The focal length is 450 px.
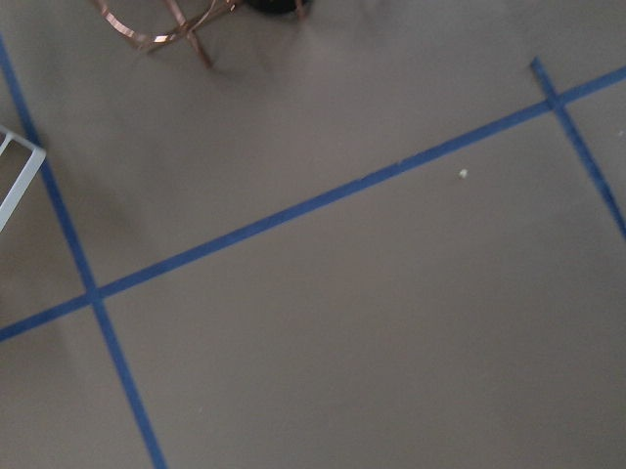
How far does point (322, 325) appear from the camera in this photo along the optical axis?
0.351m

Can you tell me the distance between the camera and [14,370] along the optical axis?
14.10 inches

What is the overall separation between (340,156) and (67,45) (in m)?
0.251

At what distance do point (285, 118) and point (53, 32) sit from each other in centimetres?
21.5

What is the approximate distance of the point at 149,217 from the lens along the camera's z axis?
1.200 feet

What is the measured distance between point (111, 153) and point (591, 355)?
40.7cm

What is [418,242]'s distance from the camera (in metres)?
0.354

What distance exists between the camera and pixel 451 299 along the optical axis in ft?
1.142

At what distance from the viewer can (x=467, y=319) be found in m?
0.346

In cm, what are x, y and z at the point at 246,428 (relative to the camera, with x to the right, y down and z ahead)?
(-5.1, 14.6, 34.6)

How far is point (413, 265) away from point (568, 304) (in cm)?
12.0

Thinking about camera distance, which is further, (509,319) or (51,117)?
(51,117)

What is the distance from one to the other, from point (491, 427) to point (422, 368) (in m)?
0.066

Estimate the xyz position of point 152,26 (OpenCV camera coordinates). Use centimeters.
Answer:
(-13.6, -17.7, 38.2)

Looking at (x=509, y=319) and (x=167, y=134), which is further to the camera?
(x=167, y=134)

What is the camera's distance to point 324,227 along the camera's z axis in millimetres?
358

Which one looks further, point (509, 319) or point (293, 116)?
point (293, 116)

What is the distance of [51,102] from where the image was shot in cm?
38.0

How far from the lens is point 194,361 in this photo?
13.88 inches

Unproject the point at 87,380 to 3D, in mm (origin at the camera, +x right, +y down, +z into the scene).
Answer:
(-176, 112, 355)

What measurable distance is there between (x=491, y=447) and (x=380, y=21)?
0.344 m
